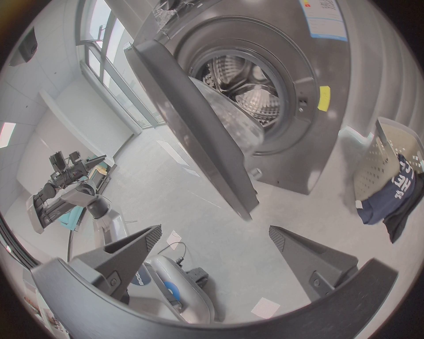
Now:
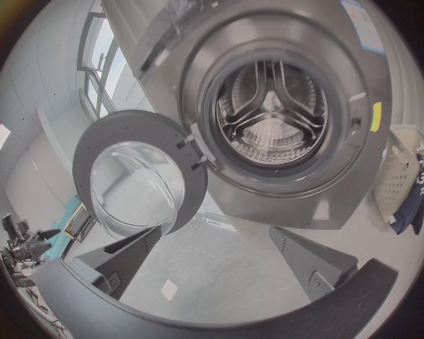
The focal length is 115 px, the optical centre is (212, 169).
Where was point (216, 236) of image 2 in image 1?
[208, 185]
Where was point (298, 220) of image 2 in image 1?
[270, 178]
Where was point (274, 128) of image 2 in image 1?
[261, 97]
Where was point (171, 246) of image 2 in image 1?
[173, 193]
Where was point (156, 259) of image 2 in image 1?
[161, 204]
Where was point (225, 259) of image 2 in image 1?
[212, 202]
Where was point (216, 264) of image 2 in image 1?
[205, 206]
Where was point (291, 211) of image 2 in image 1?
[262, 168]
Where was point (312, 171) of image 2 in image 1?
[270, 136]
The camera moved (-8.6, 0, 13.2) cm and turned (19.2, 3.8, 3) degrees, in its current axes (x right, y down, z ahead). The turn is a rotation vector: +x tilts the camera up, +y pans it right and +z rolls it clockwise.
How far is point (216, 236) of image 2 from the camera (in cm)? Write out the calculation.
In image 1: (208, 185)
Lens distortion: too large to triangulate
Depth by eye: about 57.1 cm
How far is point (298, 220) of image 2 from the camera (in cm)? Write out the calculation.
In image 1: (270, 178)
Lens distortion: too large to triangulate
Depth by eye: about 36.2 cm
